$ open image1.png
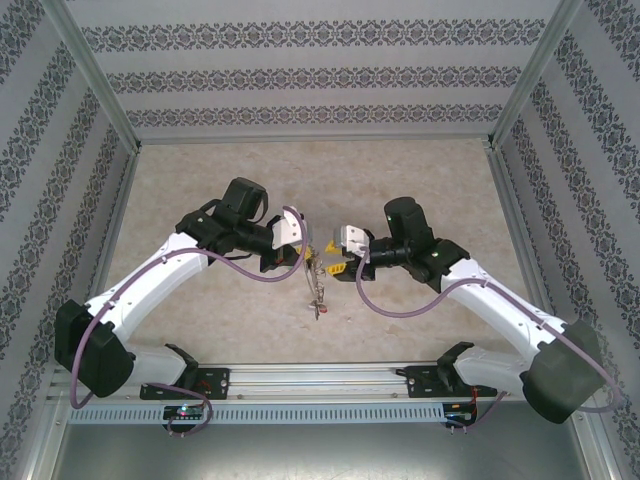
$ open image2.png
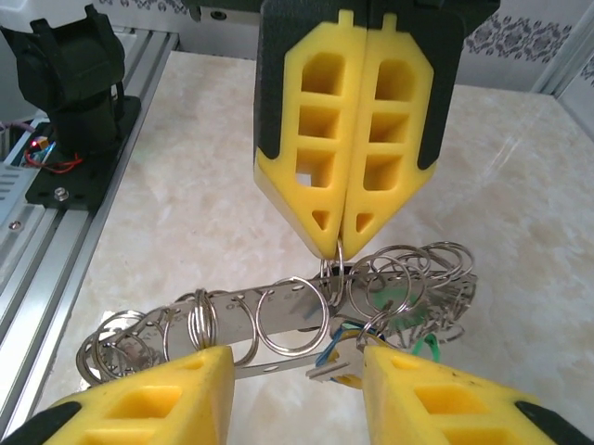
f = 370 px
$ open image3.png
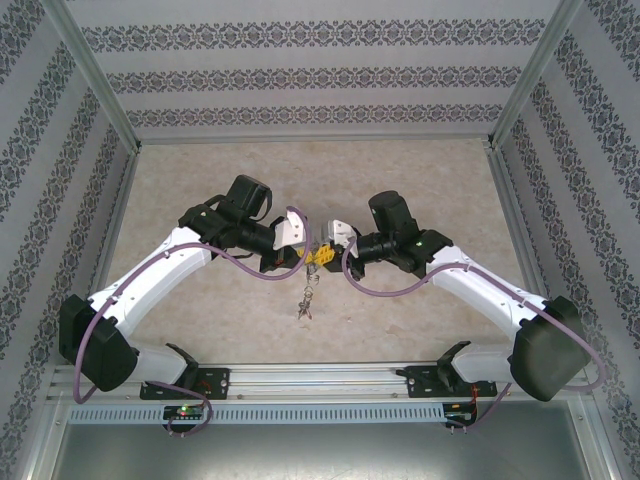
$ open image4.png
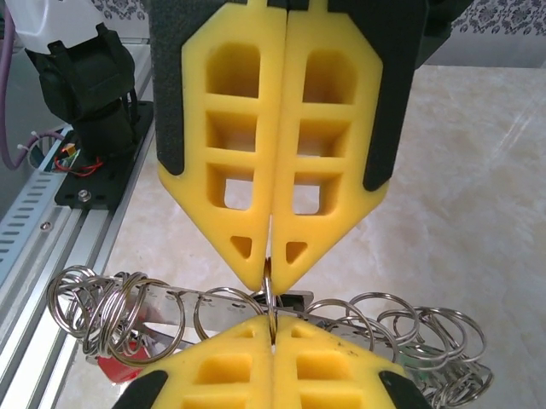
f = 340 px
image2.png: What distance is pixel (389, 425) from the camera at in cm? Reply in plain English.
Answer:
Along the camera's viewing axis, pixel (389, 425) is 6.9 centimetres out.
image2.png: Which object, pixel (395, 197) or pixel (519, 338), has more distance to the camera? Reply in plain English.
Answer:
For pixel (395, 197) versus pixel (519, 338), the deeper object is pixel (519, 338).
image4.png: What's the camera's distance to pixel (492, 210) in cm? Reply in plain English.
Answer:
Looking through the camera, pixel (492, 210) is about 39.2 centimetres away.
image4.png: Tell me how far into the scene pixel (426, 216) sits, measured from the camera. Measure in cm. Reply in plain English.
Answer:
Looking through the camera, pixel (426, 216) is about 38.2 centimetres away.
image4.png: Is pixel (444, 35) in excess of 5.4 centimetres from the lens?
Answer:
yes
